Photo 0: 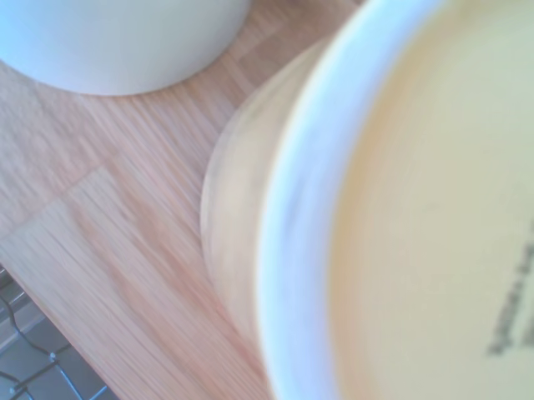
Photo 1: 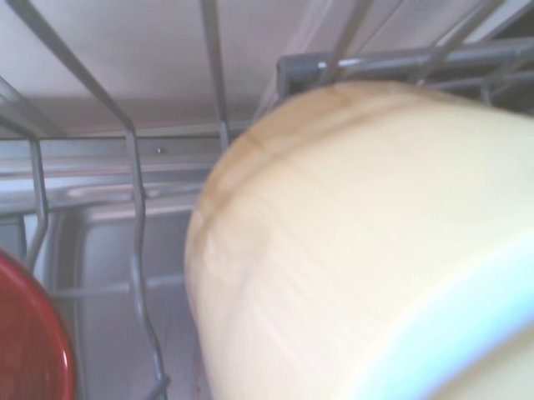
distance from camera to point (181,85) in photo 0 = 14.0 centimetres
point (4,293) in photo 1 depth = 13.8 centimetres
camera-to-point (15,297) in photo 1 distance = 13.9 centimetres
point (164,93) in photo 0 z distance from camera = 13.9 centimetres
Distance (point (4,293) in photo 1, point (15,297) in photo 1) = 0.3 centimetres
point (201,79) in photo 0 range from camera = 14.1 centimetres
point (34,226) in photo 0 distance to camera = 13.2 centimetres
